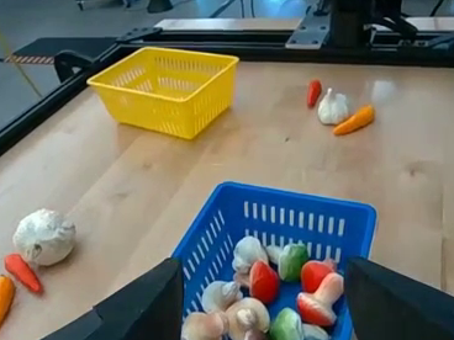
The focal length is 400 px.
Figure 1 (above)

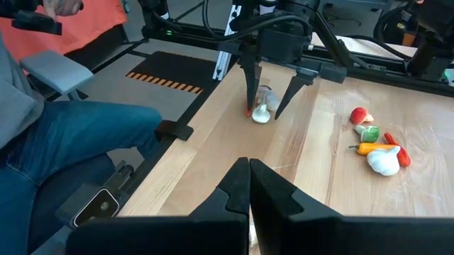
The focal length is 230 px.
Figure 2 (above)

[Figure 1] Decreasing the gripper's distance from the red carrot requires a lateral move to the left.
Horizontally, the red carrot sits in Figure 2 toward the right.
